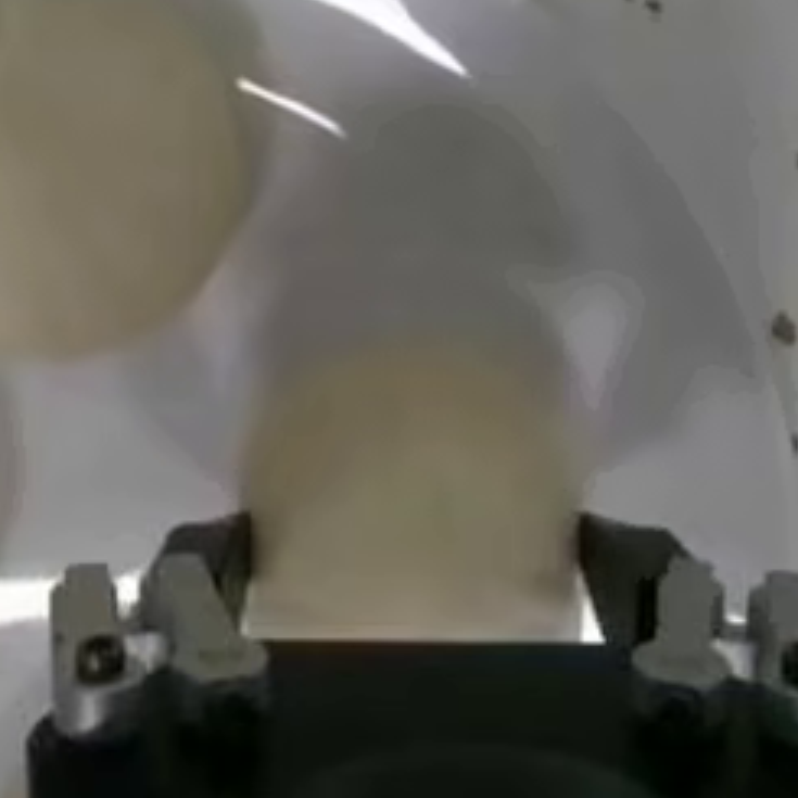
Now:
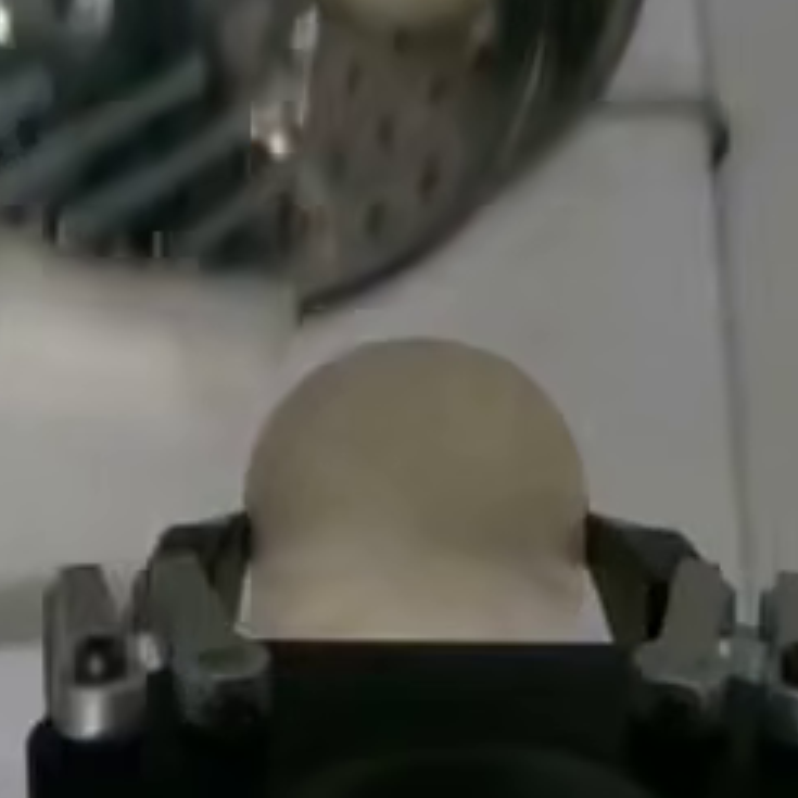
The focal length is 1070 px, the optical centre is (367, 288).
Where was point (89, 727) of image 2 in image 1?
on the gripper
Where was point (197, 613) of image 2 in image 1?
on the gripper
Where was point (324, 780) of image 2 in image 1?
on the gripper
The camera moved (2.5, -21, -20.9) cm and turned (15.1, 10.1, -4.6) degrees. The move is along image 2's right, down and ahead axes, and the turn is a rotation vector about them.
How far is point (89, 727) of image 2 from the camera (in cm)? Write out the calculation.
In image 1: it moves with the camera, so can't triangulate
Depth by eye ≈ 14.1 cm
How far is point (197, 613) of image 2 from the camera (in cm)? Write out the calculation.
In image 1: it moves with the camera, so can't triangulate
Depth by eye ≈ 16.5 cm
